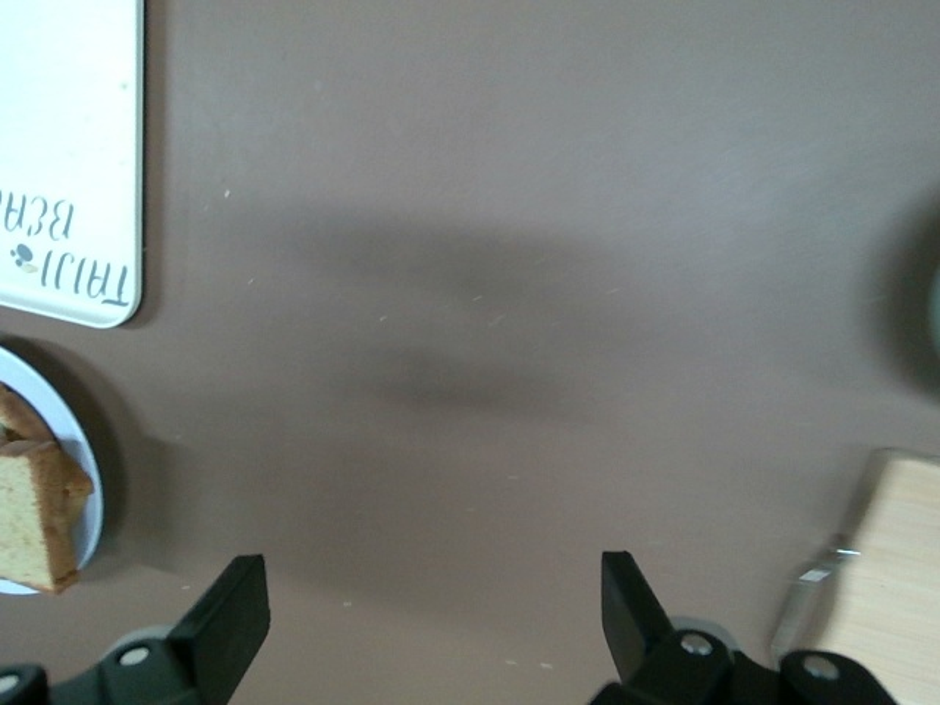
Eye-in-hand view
If the hand keeps moving straight where it points, how far until the fingertips are level with the plate located at (18, 375)?
0.260 metres
Looking down from my wrist, is the plate located at (18, 375) off to my left? Return a boolean.
true
fingertips—the slice located at (37, 554) distance?
0.393 metres
Based on the wrist camera, what up or down move of the end effector aligns it with the plate located at (18, 375)?
up 0.015 metres
